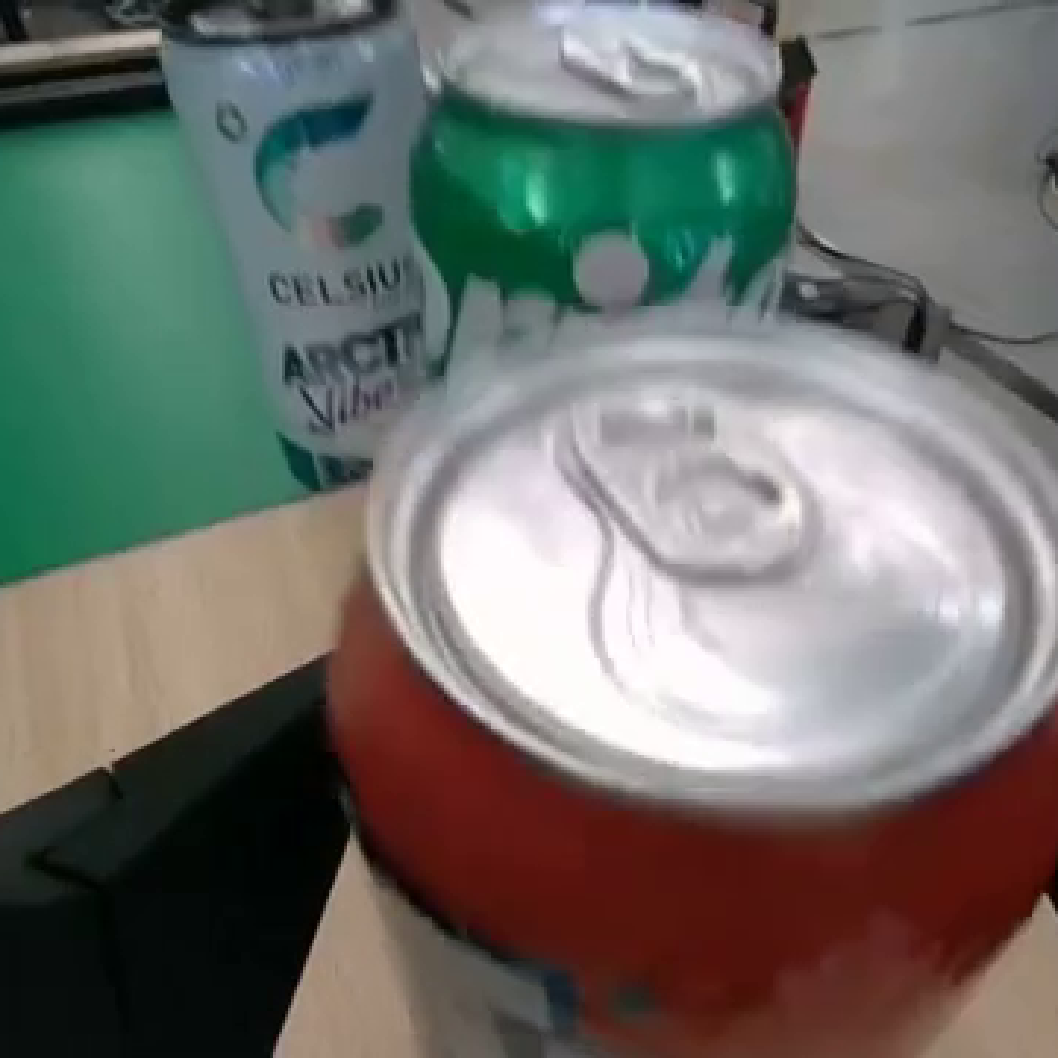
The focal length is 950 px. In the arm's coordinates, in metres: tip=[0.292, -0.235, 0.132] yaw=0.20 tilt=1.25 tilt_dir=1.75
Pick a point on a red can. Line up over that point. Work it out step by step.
Red can: pixel (718, 677)
Where the gripper would land: (689, 692)
Error right in the image ≈ -0.003 m
Error up in the image ≈ -0.026 m
Image right, in the arm's axes = (cos(yaw), sin(yaw)) = (cos(0.20), sin(0.20)) = (0.980, 0.199)
Image up, in the arm's axes = (-sin(yaw), cos(yaw)) = (-0.199, 0.980)
Move = error right × image right + error up × image up = -0.003 × (0.980, 0.199) + (-0.026) × (-0.199, 0.980) = (0.002, -0.026) m
Goal = tip + move = (0.292, -0.235) + (0.002, -0.026) = (0.294, -0.261) m
Distance to move = √(0.002² + (-0.026)²) = 0.026 m
Lined up already (within 0.02 m)? 0.026 ≥ 0.02, so no
